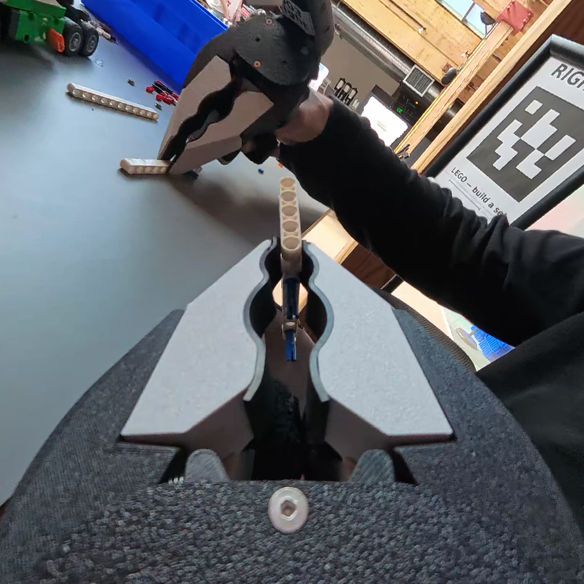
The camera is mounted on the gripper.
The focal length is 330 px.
> Is the surface at x=104, y=207 at less than 5 inches from the camera?
1) Yes
2) No
2
> Can you tell if the surface at x=279, y=116 is closer to the camera than the surface at x=344, y=119?
1) No
2) Yes
2
> Let me know whether the surface at x=463, y=564 is farther from the camera than 1 inch.
1) Yes
2) No
1
> Is the surface at x=196, y=304 more distant from the camera than 2 inches?
1) No
2) Yes
2
> What depth would a depth sensor at the camera report for the surface at x=466, y=274?
1) 23.8 inches
2) 15.4 inches
2
> From this vantage point, how far off is the surface at x=3, y=400?
1) 2.2 inches
2) 3.9 inches
3) 1.2 inches
2
